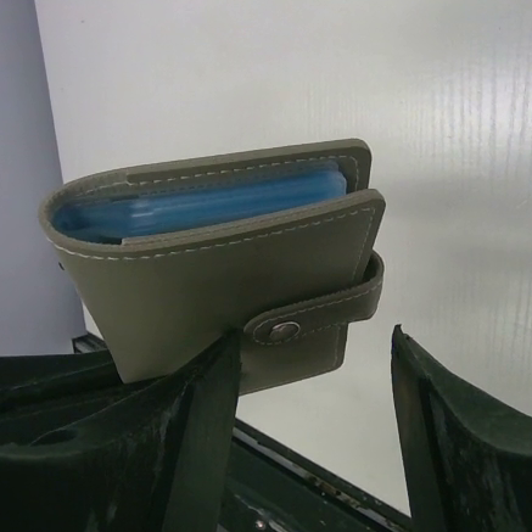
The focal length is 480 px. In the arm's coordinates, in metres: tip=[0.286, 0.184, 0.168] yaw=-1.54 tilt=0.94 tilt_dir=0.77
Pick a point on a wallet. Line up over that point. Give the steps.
Wallet: pixel (286, 276)
Where the gripper would land: (315, 342)
Gap right in the picture ≈ 0.010 m (as if seen from straight overhead; perspective puts the point's pixel left of the landing spot)
Gap up in the picture ≈ 0.026 m
Picture right, in the arm's axes = (cos(yaw), sin(yaw)) = (cos(-1.54), sin(-1.54)) = (0.031, -1.000)
Picture up, in the arm's axes = (-sin(yaw), cos(yaw)) = (1.000, 0.031)
Move = gap right × picture right + gap up × picture up = 0.010 × (0.031, -1.000) + 0.026 × (1.000, 0.031) = (0.026, -0.009) m
Goal = tip + move = (0.286, 0.184) + (0.026, -0.009) = (0.312, 0.175) m
Distance to move = √(0.026² + (-0.009)²) = 0.028 m
Lined up to begin with (within 0.02 m)? 0.028 ≥ 0.02, so no
